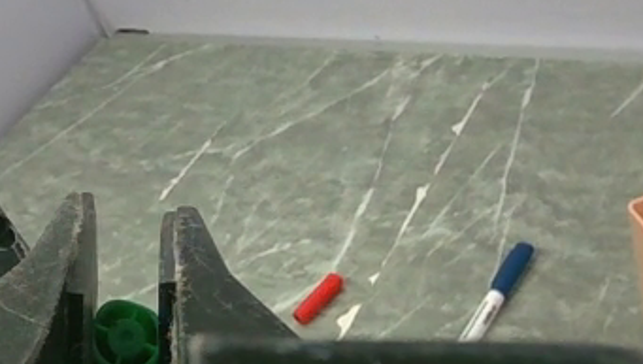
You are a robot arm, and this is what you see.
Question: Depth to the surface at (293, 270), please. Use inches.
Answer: 24.2 in

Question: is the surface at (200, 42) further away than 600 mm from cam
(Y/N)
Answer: Y

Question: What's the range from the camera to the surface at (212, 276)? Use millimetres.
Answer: 105 mm

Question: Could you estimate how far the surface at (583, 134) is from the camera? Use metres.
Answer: 0.631 m

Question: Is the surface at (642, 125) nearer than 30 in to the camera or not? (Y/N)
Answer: Y

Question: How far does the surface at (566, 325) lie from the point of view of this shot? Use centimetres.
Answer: 52.3 cm

